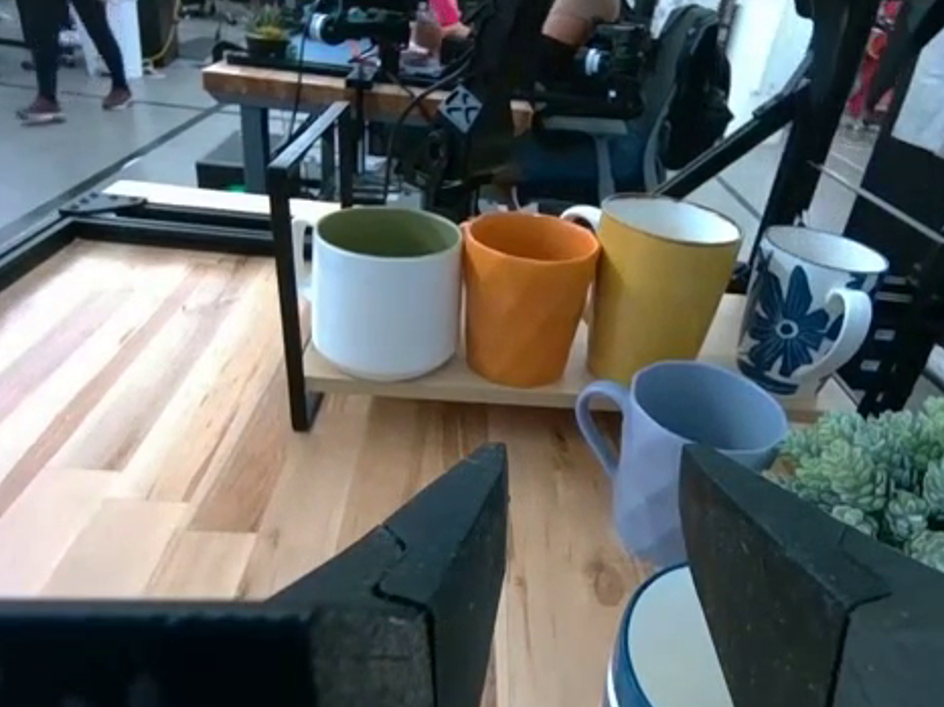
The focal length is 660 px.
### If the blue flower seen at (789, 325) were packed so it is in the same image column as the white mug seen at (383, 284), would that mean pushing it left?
Yes.

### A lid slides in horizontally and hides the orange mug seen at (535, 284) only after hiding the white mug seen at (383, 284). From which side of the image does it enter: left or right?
Left.

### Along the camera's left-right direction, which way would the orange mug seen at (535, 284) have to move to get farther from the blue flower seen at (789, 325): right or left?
Left.

